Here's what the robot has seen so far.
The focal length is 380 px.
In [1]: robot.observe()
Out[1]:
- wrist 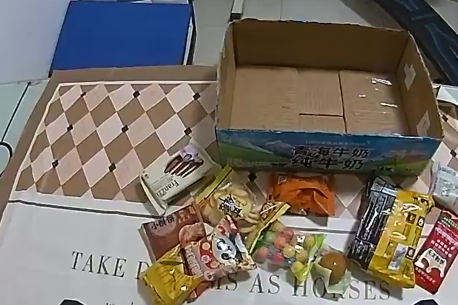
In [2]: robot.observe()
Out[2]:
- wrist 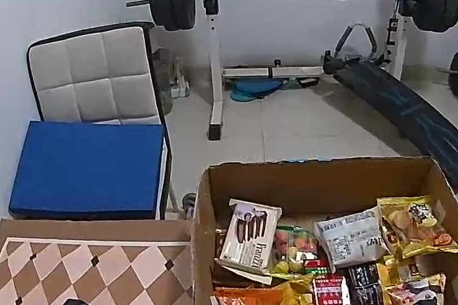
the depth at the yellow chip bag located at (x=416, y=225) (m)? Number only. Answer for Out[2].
0.463
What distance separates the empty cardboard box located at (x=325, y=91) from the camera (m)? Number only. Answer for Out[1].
0.685
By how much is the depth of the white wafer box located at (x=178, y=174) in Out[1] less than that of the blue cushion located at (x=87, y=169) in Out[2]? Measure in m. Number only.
0.414
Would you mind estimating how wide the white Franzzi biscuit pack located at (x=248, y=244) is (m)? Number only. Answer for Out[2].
0.064
